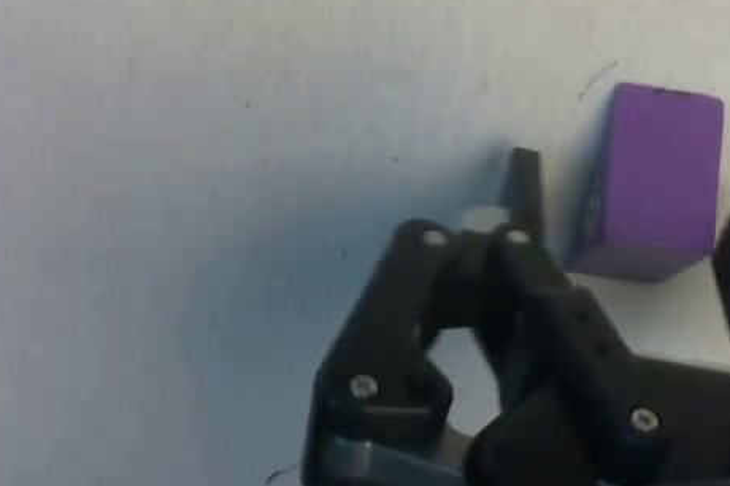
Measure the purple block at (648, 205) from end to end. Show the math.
Actual size ≈ 5.3 cm
Opposite edges: (637, 279), (666, 90)
Size in pixels = √((666 − 637)² + (279 − 90)²) = 191 px
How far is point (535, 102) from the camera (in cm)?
24.6
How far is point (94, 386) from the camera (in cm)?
30.1
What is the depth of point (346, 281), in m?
0.279
